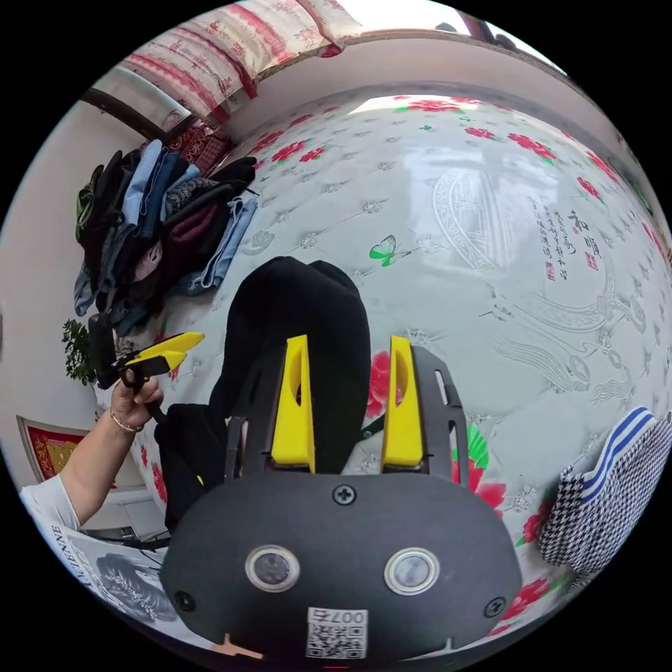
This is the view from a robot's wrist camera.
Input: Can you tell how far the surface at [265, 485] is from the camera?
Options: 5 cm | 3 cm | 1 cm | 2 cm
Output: 5 cm
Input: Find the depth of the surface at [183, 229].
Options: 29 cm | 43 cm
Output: 29 cm
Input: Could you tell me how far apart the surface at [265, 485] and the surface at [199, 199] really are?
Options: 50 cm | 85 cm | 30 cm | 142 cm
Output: 50 cm
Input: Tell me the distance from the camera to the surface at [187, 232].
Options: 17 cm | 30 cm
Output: 30 cm
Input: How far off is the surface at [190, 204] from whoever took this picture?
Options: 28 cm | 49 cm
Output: 28 cm
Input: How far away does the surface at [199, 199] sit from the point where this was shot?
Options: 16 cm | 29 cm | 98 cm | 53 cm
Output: 29 cm
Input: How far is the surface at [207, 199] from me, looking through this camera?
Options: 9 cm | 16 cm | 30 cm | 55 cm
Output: 30 cm
